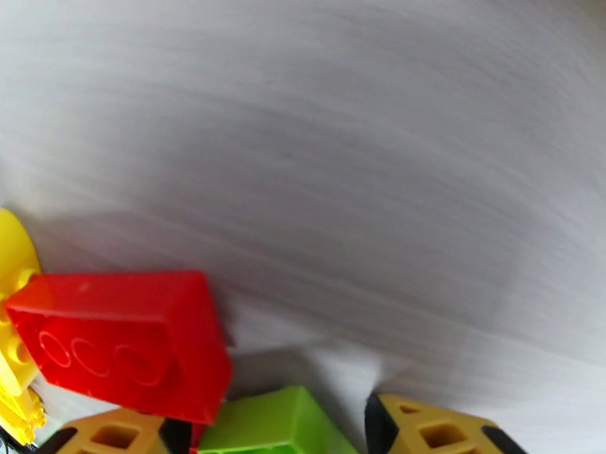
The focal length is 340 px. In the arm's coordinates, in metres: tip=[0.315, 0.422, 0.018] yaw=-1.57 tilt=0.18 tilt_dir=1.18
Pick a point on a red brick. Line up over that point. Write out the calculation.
Red brick: at (128, 342)
Where the gripper would land: (291, 413)
Gap right in the image ≈ -0.034 m
Gap up in the image ≈ 0.035 m
Image right, in the arm's axes = (cos(yaw), sin(yaw)) = (cos(-1.57), sin(-1.57)) = (0.001, -1.000)
Image up, in the arm's axes = (-sin(yaw), cos(yaw)) = (1.000, 0.001)
Move = gap right × image right + gap up × image up = -0.034 × (0.001, -1.000) + 0.035 × (1.000, 0.001) = (0.035, 0.034) m
New position = tip + move = (0.315, 0.422) + (0.035, 0.034) = (0.350, 0.456) m
Length of the move = √(0.035² + 0.034²) = 0.049 m
Lined up before the move (within 0.02 m)? 0.049 ≥ 0.02, so no
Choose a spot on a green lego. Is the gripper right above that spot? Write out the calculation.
Green lego: at (287, 431)
Where the gripper would land: (291, 413)
Gap right in the image ≈ 0.001 m
Gap up in the image ≈ 0.010 m (measured parallel to the ground, though from here the point appears below the landing spot)
Image right, in the arm's axes = (cos(yaw), sin(yaw)) = (cos(-1.57), sin(-1.57)) = (0.001, -1.000)
Image up, in the arm's axes = (-sin(yaw), cos(yaw)) = (1.000, 0.001)
Move = gap right × image right + gap up × image up = 0.001 × (0.001, -1.000) + 0.010 × (1.000, 0.001) = (0.010, -0.001) m
New position = tip + move = (0.315, 0.422) + (0.010, -0.001) = (0.325, 0.421) m
Length of the move = √(0.010² + (-0.001)²) = 0.010 m
Lined up (within 0.02 m)? 0.010 < 0.02, so yes
